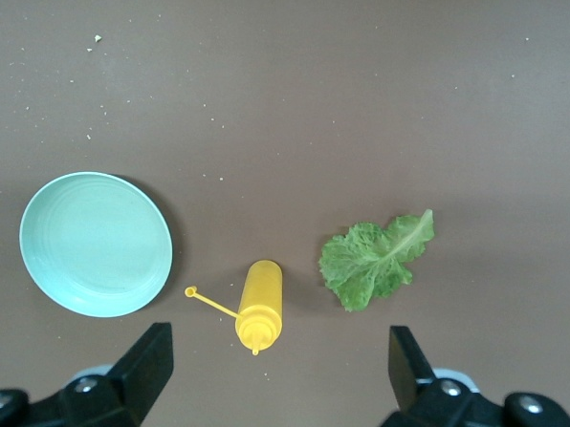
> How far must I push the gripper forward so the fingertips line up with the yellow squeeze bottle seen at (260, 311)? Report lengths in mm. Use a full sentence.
Only counting the approach direction, the yellow squeeze bottle seen at (260, 311) is forward of the fingertip plane by 202 mm.
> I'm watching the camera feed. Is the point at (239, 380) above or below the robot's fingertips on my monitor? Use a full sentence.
The point at (239, 380) appears below the robot's fingertips in the image.
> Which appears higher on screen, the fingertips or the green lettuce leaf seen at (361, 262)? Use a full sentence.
In the shot, the green lettuce leaf seen at (361, 262) appears higher than the fingertips.
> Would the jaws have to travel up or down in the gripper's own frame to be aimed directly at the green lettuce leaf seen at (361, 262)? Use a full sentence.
In the gripper frame, pointing straight at the green lettuce leaf seen at (361, 262) requires the gripper to move down.
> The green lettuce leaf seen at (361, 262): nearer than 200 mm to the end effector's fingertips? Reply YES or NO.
NO
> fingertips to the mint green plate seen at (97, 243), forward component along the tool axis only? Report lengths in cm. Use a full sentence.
The axial distance from the jaws to the mint green plate seen at (97, 243) is 33.7 cm.
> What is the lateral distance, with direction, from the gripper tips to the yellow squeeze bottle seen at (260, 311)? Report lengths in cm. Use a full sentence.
To line the gripper up with the yellow squeeze bottle seen at (260, 311), it needs to move 3.6 cm to the left.
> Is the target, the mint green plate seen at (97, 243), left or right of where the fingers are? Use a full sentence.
The side of the gripper that the mint green plate seen at (97, 243) is on is the left.
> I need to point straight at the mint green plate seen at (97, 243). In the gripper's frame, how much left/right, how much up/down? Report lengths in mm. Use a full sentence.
In the gripper's frame, pointing the fingers straight at the mint green plate seen at (97, 243) calls for a shift of 274 mm to the left and 39 mm down.
